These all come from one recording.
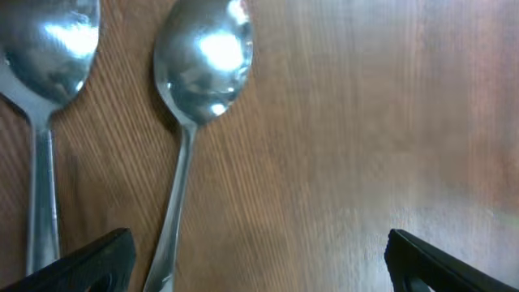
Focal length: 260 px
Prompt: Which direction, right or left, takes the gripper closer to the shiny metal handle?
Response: left

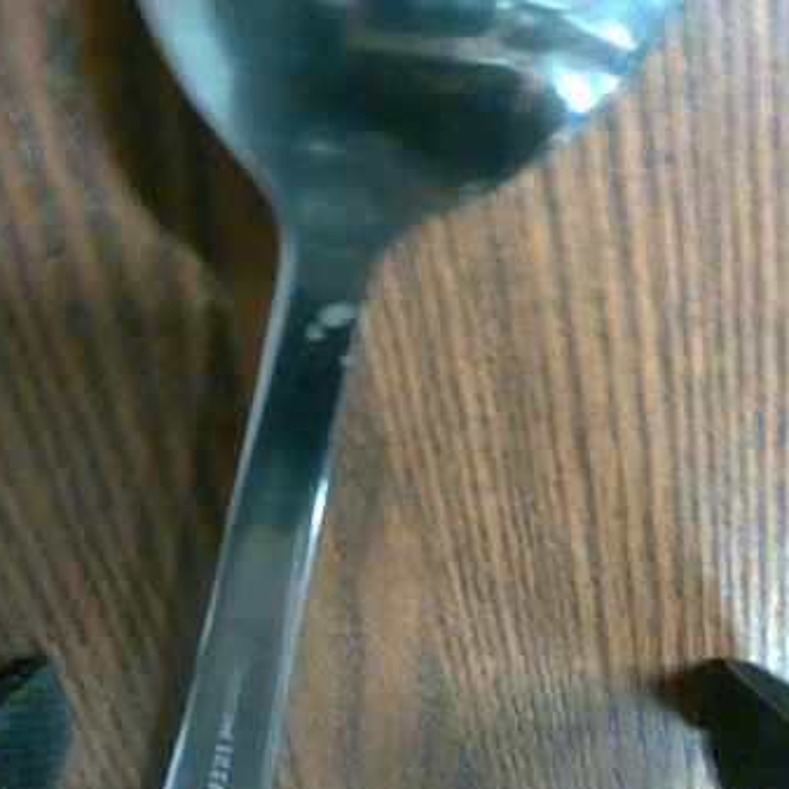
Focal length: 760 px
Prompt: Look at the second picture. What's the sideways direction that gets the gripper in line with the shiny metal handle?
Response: left

